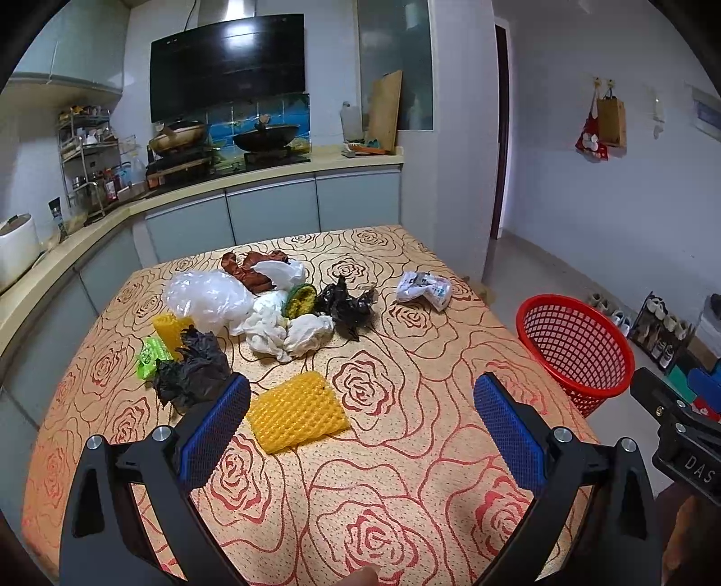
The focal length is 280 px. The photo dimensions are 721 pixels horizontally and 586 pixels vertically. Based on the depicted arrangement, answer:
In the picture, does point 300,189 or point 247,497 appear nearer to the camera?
point 247,497

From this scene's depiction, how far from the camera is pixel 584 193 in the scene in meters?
1.380

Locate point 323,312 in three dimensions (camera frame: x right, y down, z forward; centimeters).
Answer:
(-4.5, 1.6, 34.4)

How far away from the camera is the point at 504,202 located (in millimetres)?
2176

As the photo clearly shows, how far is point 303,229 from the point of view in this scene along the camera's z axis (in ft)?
3.639

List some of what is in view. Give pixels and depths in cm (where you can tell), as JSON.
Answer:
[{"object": "crumpled black bag", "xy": [194, 370], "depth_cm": 19.4}, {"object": "kitchen counter", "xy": [216, 185], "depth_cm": 88.7}, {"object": "white wrapper", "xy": [426, 289], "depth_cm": 32.7}, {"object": "rose-patterned tablecloth", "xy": [397, 451], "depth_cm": 19.4}, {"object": "yellow foam net", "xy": [298, 413]}, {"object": "clear plastic bag", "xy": [207, 300]}]

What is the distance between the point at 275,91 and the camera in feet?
3.608

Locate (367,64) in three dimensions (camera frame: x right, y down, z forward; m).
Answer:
(0.038, -1.295, 1.122)

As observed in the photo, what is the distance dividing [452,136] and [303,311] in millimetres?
883

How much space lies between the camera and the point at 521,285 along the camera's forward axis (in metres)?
1.626

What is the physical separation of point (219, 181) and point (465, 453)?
3.574ft

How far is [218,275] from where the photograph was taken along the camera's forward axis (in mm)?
283

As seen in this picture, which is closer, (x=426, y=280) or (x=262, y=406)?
(x=262, y=406)

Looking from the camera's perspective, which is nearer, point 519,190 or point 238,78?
point 238,78

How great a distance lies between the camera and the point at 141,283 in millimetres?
446

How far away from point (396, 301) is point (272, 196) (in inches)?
33.14

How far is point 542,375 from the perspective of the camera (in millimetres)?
241

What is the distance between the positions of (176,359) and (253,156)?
1.179m
